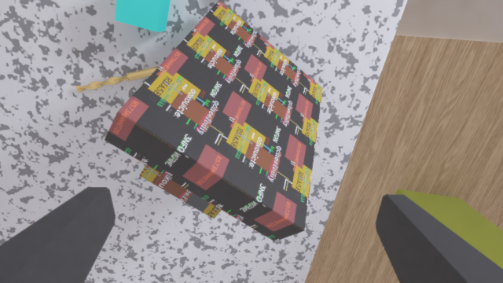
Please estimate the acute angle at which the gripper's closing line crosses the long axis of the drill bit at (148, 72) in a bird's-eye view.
14 degrees
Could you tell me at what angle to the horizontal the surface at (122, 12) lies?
0 degrees
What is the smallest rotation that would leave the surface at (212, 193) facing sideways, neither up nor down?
61 degrees
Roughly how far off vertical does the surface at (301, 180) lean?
29 degrees
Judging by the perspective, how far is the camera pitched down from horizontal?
67 degrees
